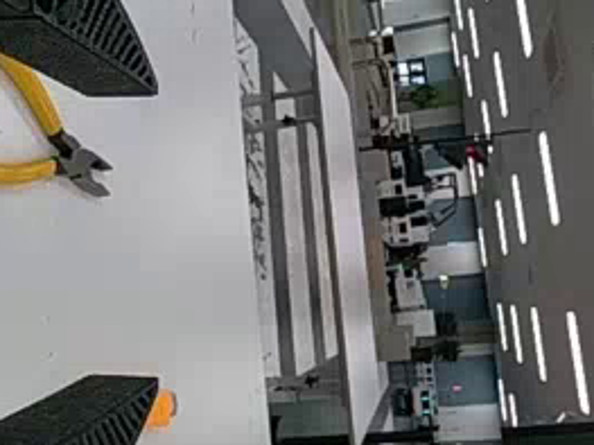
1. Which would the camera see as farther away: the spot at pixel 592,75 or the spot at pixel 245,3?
spot at pixel 592,75
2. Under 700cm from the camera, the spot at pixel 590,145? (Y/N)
Y
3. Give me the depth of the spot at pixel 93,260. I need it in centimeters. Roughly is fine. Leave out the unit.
38
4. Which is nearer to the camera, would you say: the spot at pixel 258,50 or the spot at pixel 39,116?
spot at pixel 39,116
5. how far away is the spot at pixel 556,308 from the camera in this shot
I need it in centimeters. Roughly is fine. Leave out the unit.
668
